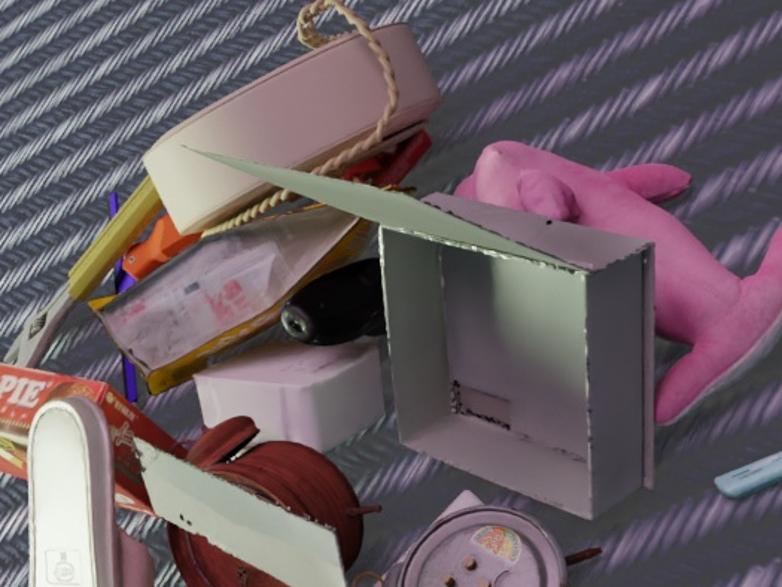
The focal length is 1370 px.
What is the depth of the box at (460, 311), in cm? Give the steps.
Opposite edges: (284, 65), (648, 488)
Physical size across the view ≈ 30.5 cm
Size in pixels = √((648 - 284)² + (488 - 65)²) = 558 px
Depth = focal length · physical size / size in pixels = 1370 · 30.5 / 558 = 74.9 cm
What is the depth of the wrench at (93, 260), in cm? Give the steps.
Opposite edges: (154, 188), (15, 365)
Physical size across the view ≈ 19.3 cm
Size in pixels = √((154 - 15)² + (365 - 188)²) = 225 px
Depth = focal length · physical size / size in pixels = 1370 · 19.3 / 225 = 117.5 cm
